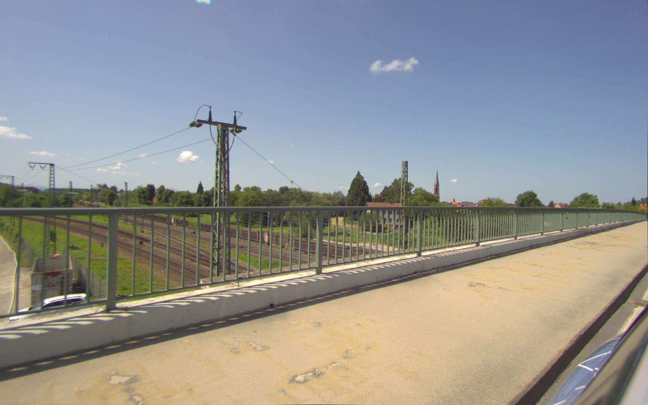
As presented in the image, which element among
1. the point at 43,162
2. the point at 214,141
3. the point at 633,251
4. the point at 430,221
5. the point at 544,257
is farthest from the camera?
the point at 43,162

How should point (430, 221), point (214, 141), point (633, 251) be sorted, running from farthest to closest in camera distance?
point (214, 141) > point (633, 251) > point (430, 221)

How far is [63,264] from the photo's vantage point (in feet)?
104

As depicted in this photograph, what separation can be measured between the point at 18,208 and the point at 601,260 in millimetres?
10201

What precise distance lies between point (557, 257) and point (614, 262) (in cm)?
107

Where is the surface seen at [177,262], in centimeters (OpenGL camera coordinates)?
(-1953, -842, -4603)

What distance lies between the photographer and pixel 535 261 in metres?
7.25

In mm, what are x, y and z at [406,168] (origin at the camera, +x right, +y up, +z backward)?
(7553, 2529, -29126)

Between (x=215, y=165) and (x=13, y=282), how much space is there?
98.3 feet

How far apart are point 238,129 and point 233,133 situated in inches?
33.5

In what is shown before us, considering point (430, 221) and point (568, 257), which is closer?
point (430, 221)

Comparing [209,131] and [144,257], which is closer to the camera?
[209,131]

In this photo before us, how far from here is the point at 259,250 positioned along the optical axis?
58.3 m

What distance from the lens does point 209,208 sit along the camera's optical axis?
11.8 feet

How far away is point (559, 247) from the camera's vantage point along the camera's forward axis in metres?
9.47

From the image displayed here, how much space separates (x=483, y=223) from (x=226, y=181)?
11830mm

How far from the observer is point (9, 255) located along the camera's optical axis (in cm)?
4410

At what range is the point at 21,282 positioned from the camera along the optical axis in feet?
104

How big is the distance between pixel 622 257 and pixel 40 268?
4011 cm

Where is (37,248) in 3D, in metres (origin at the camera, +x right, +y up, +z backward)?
(-41.73, -7.12, -49.63)

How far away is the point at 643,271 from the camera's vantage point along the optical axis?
21.7 ft

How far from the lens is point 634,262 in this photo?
295 inches
